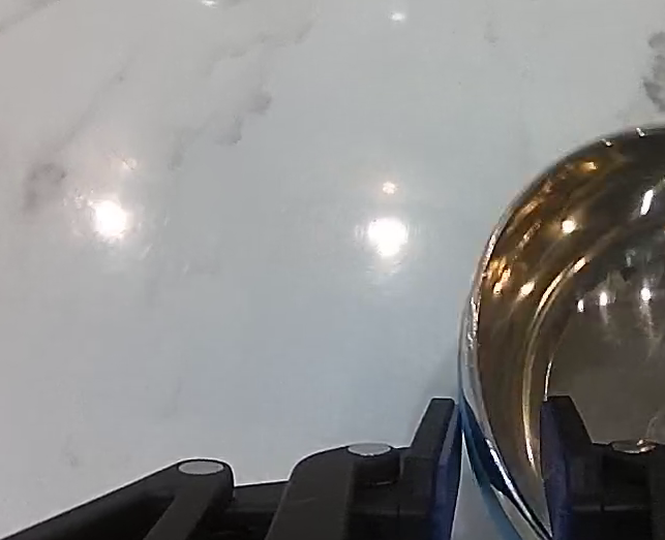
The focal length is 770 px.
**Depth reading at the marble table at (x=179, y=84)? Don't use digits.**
Two hundred seventy-one millimetres.

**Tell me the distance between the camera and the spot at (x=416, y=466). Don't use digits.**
One hundred eight millimetres.

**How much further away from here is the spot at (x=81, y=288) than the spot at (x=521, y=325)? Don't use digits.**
Sixty-eight millimetres.

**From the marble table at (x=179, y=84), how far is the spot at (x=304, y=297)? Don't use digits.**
Ninety-nine millimetres.

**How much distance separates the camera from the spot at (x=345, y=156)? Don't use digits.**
Two hundred fifty-five millimetres.

